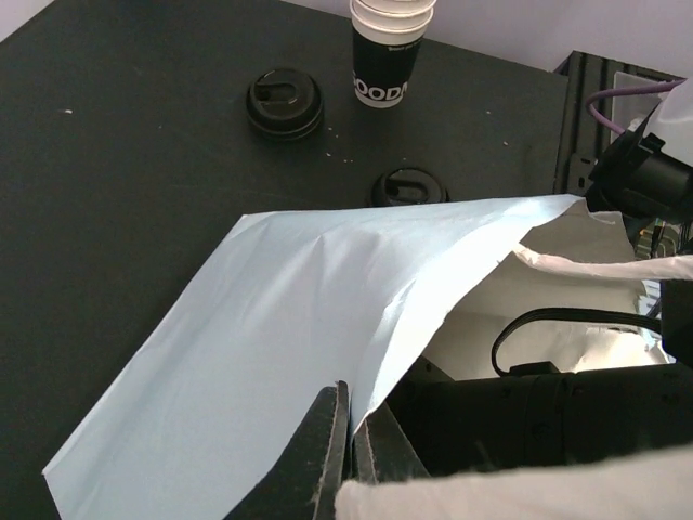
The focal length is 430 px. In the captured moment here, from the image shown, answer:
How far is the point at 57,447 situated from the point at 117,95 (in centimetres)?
39.4

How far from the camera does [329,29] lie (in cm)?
59.4

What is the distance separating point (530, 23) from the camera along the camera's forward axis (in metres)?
0.592

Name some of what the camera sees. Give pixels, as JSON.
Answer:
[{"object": "white paper bag", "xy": [260, 314]}]

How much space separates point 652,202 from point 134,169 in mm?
489

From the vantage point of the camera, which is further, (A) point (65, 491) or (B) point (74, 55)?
(B) point (74, 55)

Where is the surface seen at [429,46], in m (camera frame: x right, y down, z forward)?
(0.114, -0.303, 0.589)

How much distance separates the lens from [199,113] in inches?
19.75

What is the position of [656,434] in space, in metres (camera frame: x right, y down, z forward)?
(0.080, 0.044, 0.108)

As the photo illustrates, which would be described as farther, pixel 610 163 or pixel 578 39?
pixel 578 39

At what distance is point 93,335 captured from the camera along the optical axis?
0.366 meters

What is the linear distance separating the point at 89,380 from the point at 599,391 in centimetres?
37.0

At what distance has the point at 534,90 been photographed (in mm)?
556

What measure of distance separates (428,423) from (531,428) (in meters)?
0.037

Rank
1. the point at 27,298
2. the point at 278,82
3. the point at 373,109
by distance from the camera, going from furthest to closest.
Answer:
the point at 373,109
the point at 278,82
the point at 27,298

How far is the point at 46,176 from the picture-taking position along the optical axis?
445 mm

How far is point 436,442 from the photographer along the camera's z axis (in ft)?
0.481

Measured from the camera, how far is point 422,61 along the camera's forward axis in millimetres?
571
